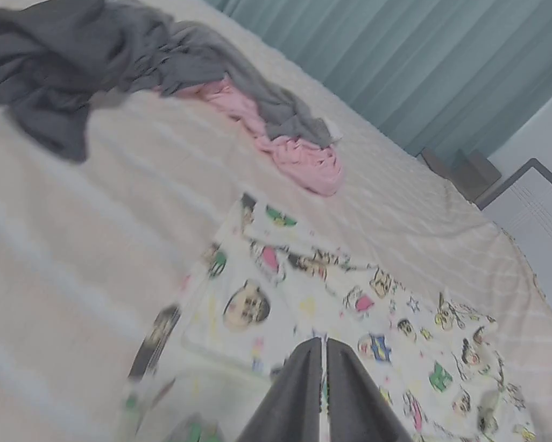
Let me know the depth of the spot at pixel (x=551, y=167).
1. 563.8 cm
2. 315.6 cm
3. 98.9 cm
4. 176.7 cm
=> 3. 98.9 cm
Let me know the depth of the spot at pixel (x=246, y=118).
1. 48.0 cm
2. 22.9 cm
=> 1. 48.0 cm
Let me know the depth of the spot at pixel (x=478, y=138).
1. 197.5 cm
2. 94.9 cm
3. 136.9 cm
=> 3. 136.9 cm
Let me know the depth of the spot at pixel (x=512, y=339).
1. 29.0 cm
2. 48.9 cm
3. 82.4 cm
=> 2. 48.9 cm
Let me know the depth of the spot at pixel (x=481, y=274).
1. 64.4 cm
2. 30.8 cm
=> 1. 64.4 cm
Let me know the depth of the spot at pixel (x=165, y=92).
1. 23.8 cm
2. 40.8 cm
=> 2. 40.8 cm
